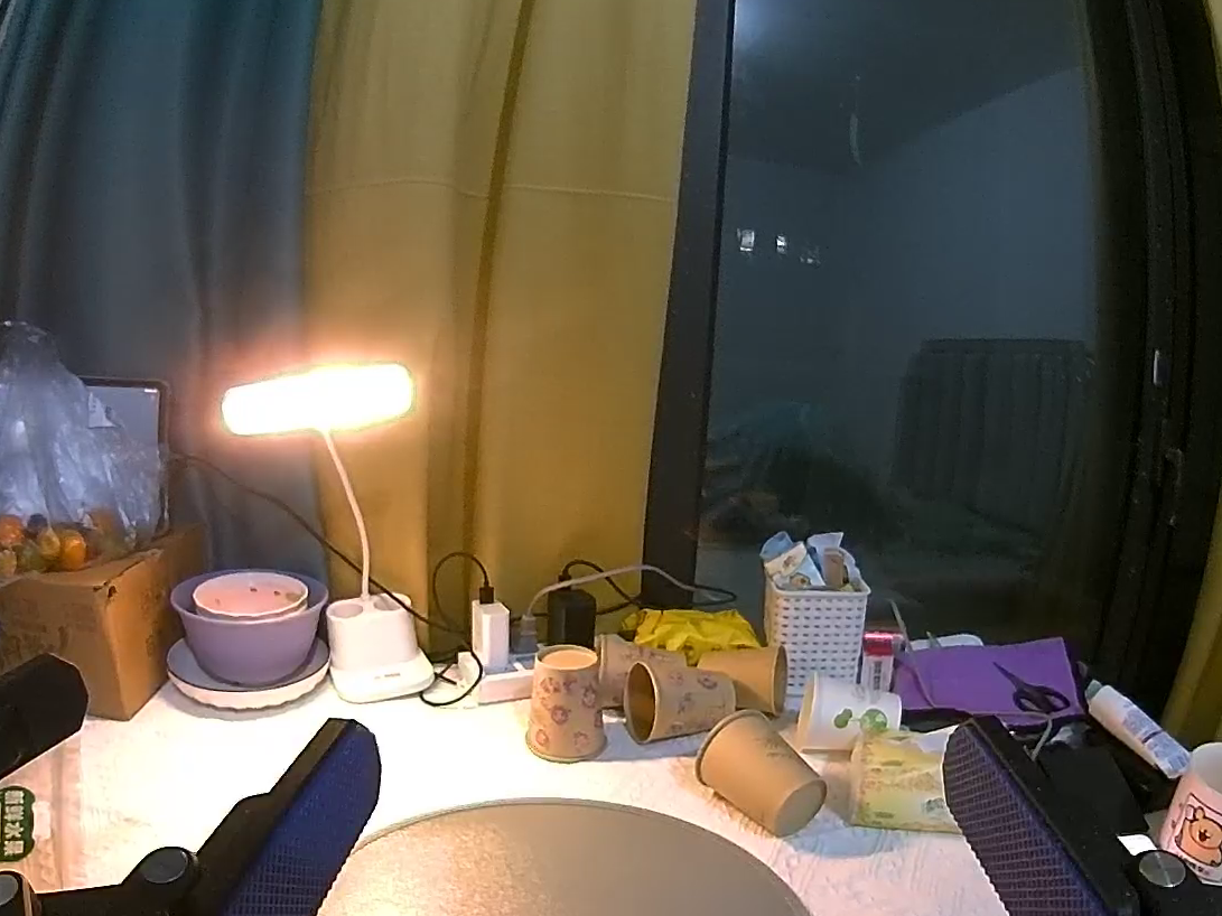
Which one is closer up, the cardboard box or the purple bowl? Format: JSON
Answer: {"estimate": "cardboard box"}
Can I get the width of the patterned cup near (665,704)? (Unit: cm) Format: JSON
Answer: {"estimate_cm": 6.0}
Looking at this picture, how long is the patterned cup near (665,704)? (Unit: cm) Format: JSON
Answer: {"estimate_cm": 10.2}
